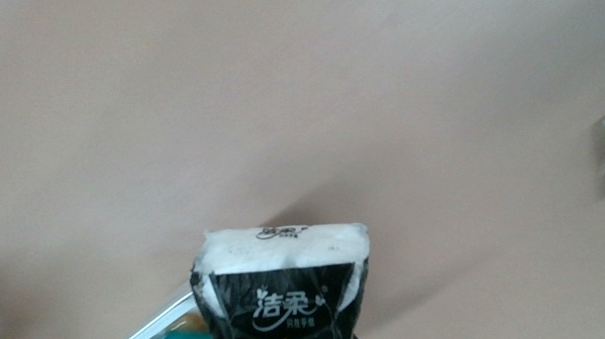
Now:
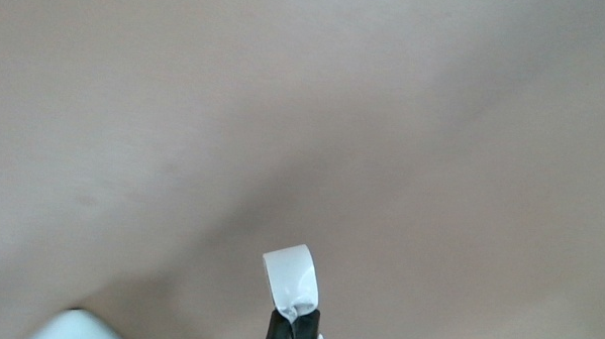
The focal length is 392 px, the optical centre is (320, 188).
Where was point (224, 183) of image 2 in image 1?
[400, 108]
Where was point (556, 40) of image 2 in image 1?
out of view
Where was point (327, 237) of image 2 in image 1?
[500, 164]
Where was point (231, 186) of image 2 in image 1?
[406, 111]
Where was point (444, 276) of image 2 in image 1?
out of view
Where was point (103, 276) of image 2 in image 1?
[268, 210]
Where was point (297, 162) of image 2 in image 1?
[475, 84]
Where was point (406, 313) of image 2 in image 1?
[578, 250]
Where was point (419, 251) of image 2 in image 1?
[598, 179]
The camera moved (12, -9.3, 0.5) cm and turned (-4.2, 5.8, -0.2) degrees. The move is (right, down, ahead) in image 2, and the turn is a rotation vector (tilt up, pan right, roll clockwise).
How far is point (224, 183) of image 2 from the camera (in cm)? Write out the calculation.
Same point in image 1: (400, 108)
Lens distortion: small
Without the rotation = (400, 108) rotated by (4.2, -5.8, 0.2) degrees = (361, 79)
Parallax in x = 361 - 224 = 137 px
Pixels from centre = 361 - 320 = 41 px
Depth = (focal length · move right - pixels from centre · move ahead) / parallax = (392 · 12 - 41 · 0.5) / 137 = (4704 - 20.5) / 137 = 4683.5 / 137 = 34.2 cm
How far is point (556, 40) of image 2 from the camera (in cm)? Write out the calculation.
Same point in image 1: out of view, so can't triangulate
Depth by eye ≈ 29.9 cm
